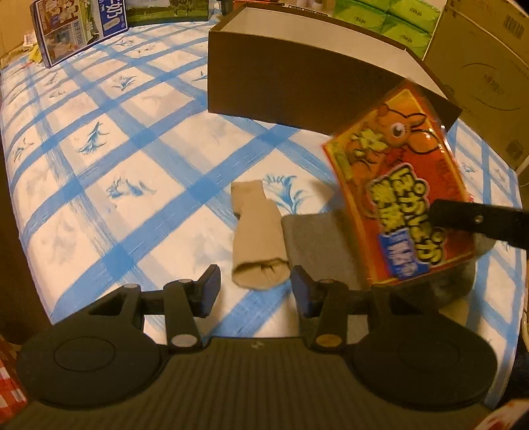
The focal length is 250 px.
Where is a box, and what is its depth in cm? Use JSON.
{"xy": [287, 66], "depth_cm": 24.1}
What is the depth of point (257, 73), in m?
0.256
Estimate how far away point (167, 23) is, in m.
0.561
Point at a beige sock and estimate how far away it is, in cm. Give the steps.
Location: (260, 253)
Endpoints: (235, 234), (283, 234)
Size in the image = 283 - 235 = 48 px
Actual size ≈ 4.1 cm
Depth = focal length × actual size / size in the image = 250 × 4.1 / 48 = 21.4 cm
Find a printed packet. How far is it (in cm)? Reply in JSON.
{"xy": [392, 161], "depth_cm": 16.2}
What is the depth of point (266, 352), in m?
0.056
